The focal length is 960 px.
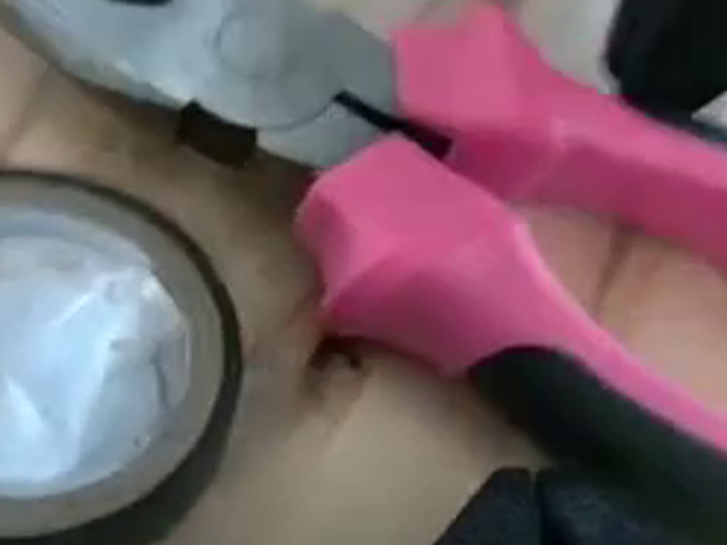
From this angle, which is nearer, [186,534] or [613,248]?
[186,534]

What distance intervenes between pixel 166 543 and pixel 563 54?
90 mm

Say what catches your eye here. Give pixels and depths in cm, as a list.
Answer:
- pink-handled pliers (434, 251): 10.4 cm

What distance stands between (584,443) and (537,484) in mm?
12

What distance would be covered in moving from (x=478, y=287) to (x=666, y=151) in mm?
33

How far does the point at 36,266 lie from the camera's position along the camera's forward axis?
0.100m

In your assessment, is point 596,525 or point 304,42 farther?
point 304,42

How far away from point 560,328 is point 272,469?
0.037 meters

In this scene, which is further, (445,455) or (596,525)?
(445,455)

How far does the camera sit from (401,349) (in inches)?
4.68

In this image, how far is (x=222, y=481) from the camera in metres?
0.107

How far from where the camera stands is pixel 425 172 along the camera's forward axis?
0.109 metres

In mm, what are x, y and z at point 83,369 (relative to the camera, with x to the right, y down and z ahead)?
(-28, 10, 97)

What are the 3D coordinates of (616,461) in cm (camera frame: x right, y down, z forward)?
(2.9, 2.2, 10.6)

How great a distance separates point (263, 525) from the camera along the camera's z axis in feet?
0.348

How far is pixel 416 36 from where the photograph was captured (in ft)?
0.388

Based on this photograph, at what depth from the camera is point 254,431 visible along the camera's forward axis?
4.33 inches

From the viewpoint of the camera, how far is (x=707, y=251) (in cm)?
12.8
